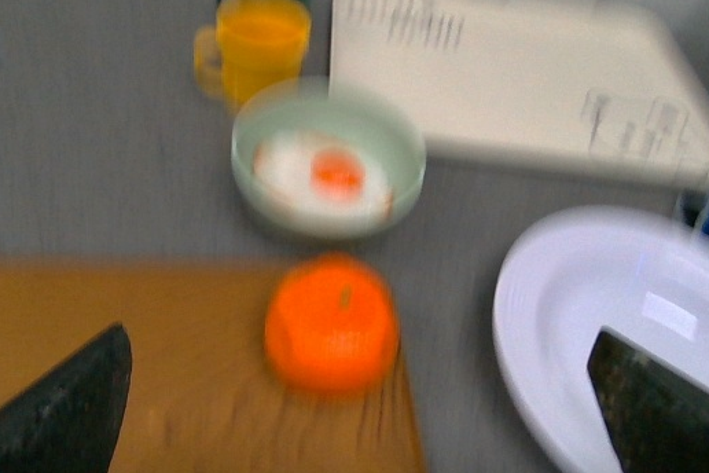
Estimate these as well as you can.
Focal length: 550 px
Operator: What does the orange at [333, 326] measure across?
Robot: roughly 71 mm
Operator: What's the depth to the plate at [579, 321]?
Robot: roughly 378 mm
